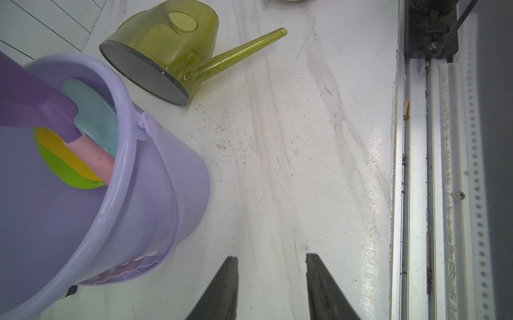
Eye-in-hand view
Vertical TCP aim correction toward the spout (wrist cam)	up
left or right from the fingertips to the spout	left
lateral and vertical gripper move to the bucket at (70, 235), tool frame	23.6cm left; 8.5cm down
